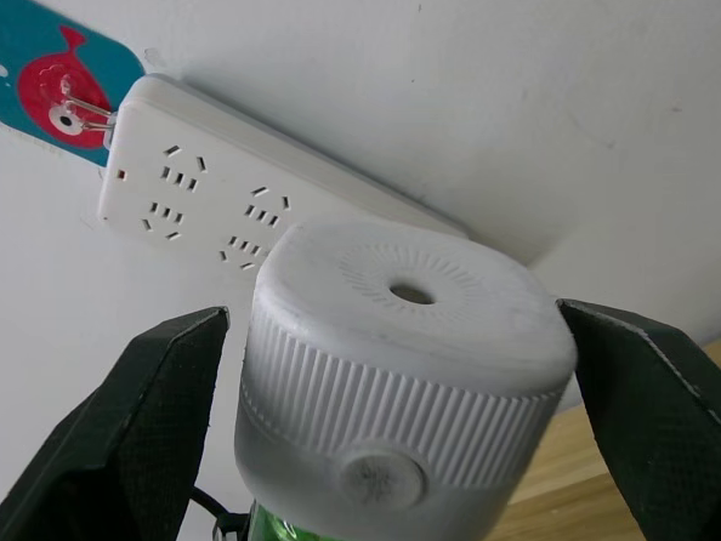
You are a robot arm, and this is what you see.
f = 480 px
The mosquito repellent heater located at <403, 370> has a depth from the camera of 67 millimetres.
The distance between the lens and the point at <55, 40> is 201 millimetres.
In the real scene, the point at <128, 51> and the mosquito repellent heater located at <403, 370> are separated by 210 millimetres, point to point.
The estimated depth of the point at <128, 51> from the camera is 207 millimetres.
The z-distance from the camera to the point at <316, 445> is 74 millimetres.
